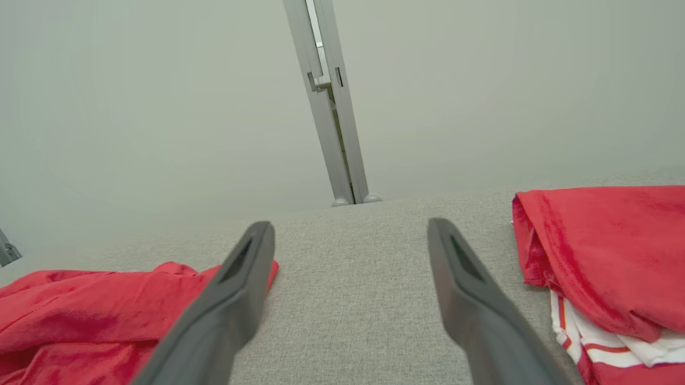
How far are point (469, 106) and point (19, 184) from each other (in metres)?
1.102

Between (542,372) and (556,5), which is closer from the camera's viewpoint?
(542,372)

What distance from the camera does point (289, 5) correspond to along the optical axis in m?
0.678

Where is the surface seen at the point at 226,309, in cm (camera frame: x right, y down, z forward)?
(-2.4, 2.5, 8.0)

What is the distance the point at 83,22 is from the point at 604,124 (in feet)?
3.282

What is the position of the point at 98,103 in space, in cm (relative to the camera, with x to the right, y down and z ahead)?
(-52.8, -19.3, 81.7)

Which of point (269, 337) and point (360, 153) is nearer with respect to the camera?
point (269, 337)

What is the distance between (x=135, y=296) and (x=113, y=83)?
69.0cm

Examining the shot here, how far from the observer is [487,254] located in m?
0.339

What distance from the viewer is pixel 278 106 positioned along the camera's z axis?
760 millimetres

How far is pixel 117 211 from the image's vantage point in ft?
3.082

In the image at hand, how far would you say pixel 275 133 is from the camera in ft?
2.574

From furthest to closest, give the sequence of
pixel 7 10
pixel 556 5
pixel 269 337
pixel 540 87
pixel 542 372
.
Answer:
pixel 7 10, pixel 540 87, pixel 556 5, pixel 269 337, pixel 542 372

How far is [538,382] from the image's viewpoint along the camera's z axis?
6.5cm

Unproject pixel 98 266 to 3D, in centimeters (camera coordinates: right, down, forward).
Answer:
(-31.3, 9.5, 48.1)

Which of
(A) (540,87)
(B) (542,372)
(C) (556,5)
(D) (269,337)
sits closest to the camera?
(B) (542,372)

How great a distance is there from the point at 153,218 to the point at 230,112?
359 millimetres

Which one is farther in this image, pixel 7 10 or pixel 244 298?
pixel 7 10

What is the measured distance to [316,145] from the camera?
0.782 meters

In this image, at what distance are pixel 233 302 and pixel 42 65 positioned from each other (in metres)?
0.990

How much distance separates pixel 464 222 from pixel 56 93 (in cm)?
89.9

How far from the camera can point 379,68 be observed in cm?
69.9

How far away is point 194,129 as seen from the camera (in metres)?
0.809
